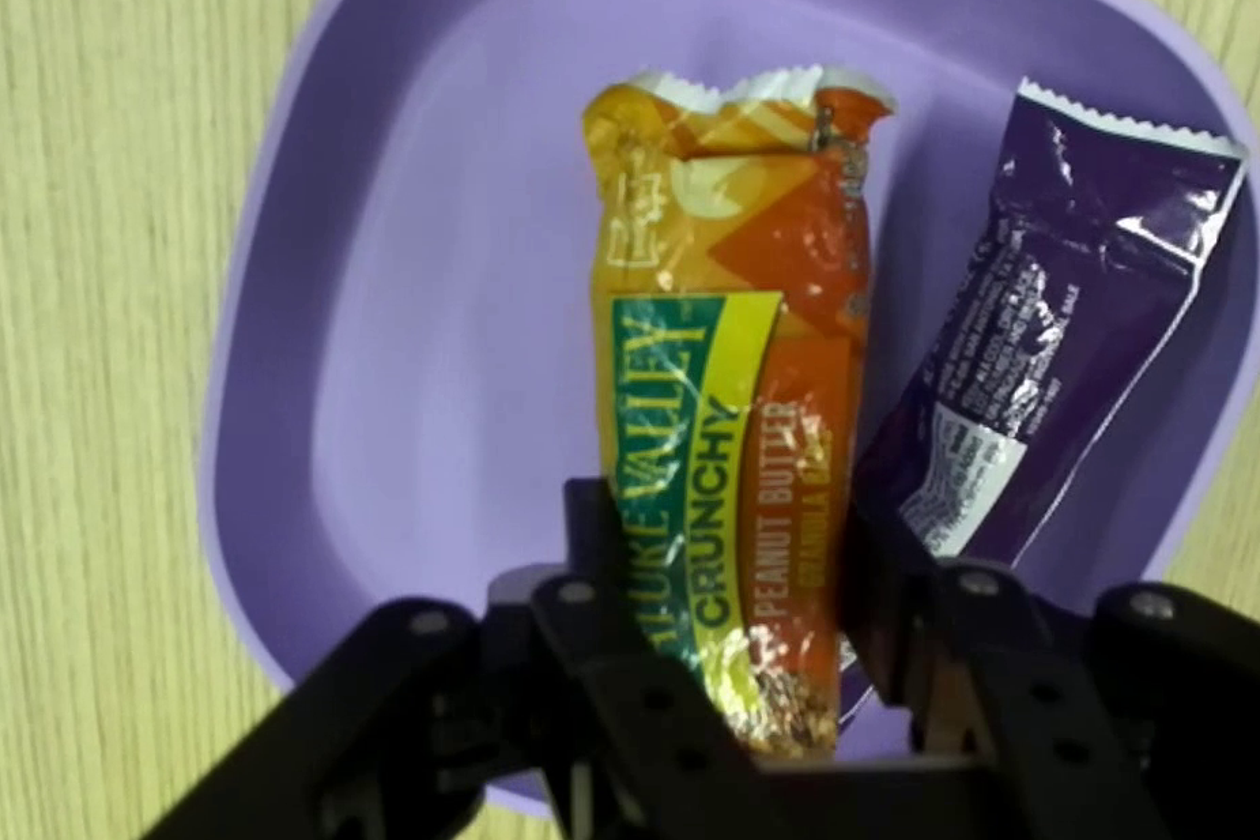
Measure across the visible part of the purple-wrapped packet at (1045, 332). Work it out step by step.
Real span ≈ 3.3 cm
Endpoints: (958, 295), (1141, 373)
Apparent span = √((1141 − 958)² + (373 − 295)²) = 199 px
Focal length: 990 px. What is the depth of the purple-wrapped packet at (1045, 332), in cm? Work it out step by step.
Distance from the camera = focal length × real span / apparent span = 990 × 3.3 / 199 = 16.4 cm
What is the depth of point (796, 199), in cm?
13.6
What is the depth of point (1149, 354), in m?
0.174
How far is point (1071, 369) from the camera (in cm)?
17.2
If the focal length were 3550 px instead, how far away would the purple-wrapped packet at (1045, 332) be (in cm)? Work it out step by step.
Distance from the camera = focal length × real span / apparent span = 3550 × 3.3 / 199 = 58.9 cm
